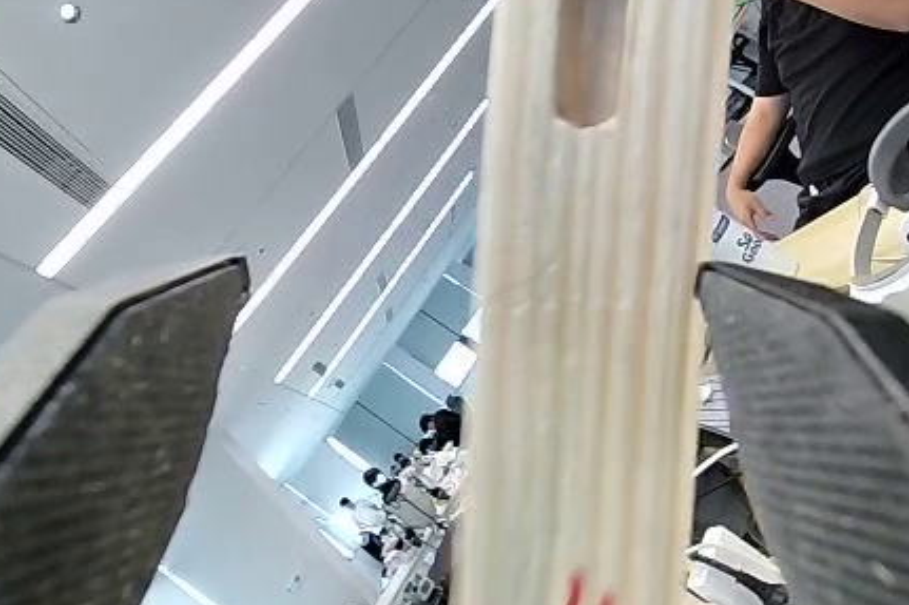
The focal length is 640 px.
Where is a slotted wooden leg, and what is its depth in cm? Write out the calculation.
Location: (614, 264)
Edge pixels: (480, 238), (696, 257)
Apparent size = √((696 − 480)² + (257 − 238)²) = 217 px
Actual size ≈ 3.5 cm
Depth = focal length × actual size / apparent size = 640 × 3.5 / 217 = 10.3 cm
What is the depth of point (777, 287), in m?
0.078
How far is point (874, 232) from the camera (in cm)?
72.7
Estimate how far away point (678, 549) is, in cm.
10.1
